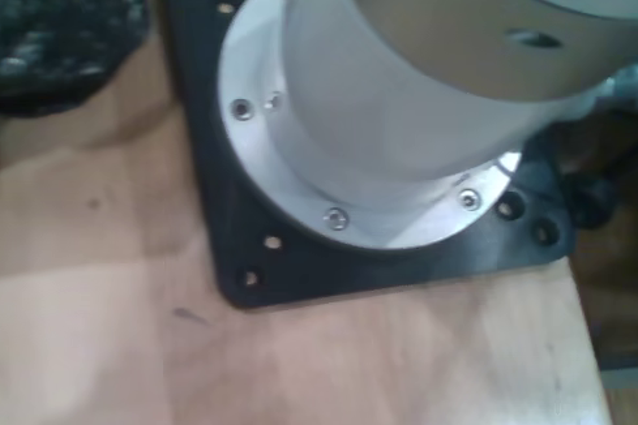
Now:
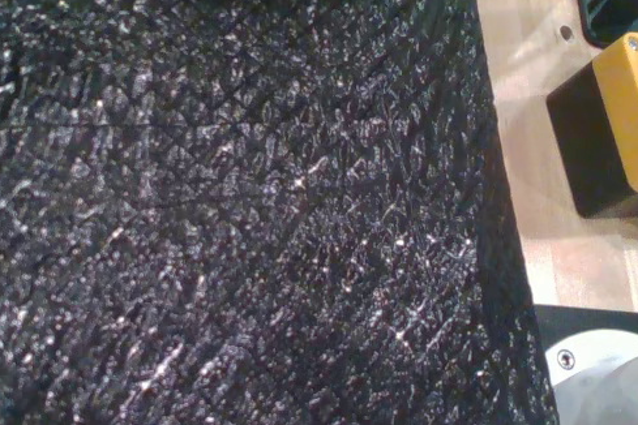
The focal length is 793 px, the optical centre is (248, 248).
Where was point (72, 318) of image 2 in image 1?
out of view
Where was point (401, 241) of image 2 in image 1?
out of view
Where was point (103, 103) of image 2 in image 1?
out of view
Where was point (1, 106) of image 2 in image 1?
out of view
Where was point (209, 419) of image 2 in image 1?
out of view
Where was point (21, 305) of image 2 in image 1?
out of view
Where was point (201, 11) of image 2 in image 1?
out of view
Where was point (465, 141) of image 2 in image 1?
out of view
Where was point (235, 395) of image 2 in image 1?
out of view
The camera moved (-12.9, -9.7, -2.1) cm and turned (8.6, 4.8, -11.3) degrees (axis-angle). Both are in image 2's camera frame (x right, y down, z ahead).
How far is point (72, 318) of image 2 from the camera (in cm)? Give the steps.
Same point in image 1: out of view, so can't triangulate
Estimated depth ≈ 20.5 cm
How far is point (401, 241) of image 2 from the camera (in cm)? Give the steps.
Same point in image 1: out of view, so can't triangulate
Estimated depth ≈ 24.5 cm
